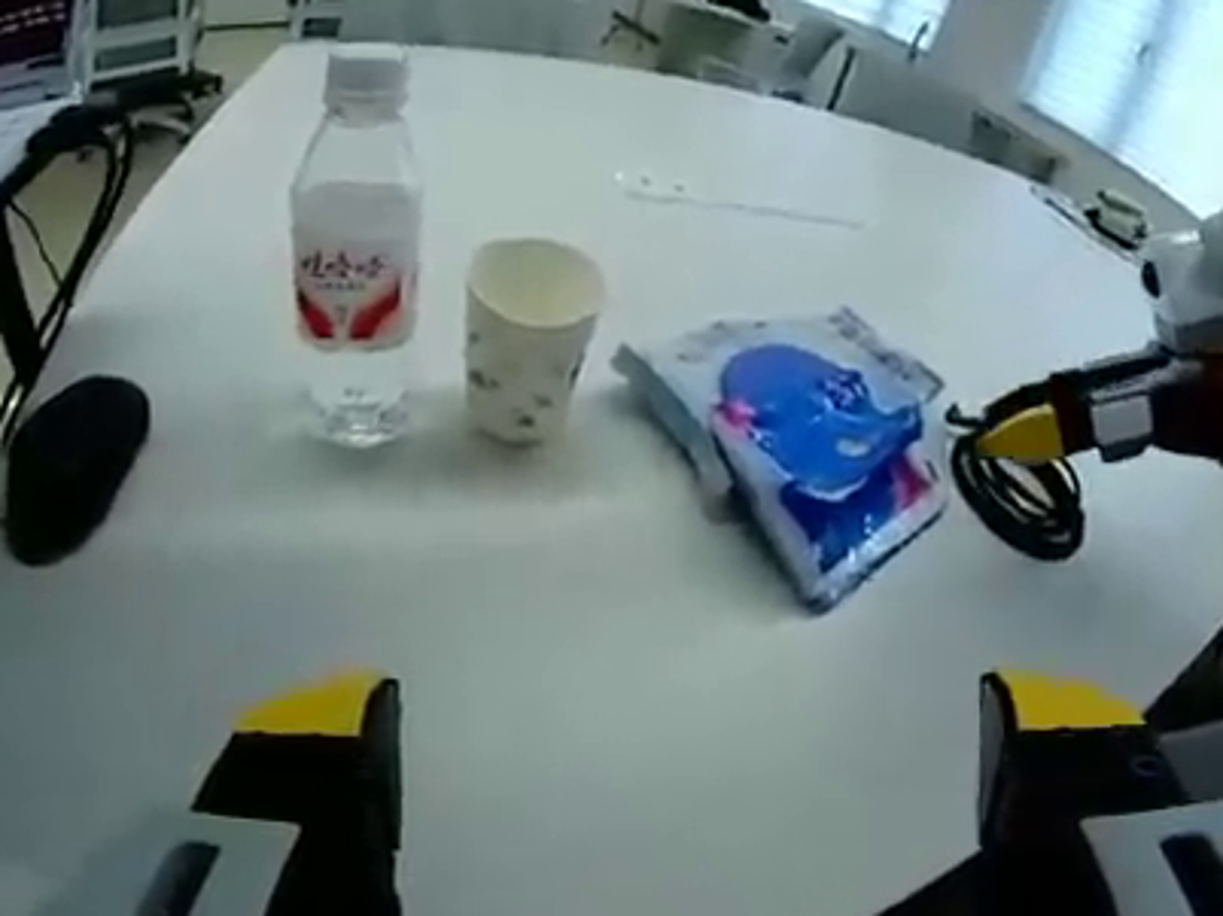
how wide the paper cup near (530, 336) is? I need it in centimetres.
5.2 centimetres.
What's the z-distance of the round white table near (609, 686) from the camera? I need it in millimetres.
223 millimetres.
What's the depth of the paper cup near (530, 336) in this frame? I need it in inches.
9.9 inches.
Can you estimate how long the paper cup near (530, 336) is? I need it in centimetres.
9.8 centimetres.
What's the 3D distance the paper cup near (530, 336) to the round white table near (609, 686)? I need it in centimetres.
13.9 centimetres.
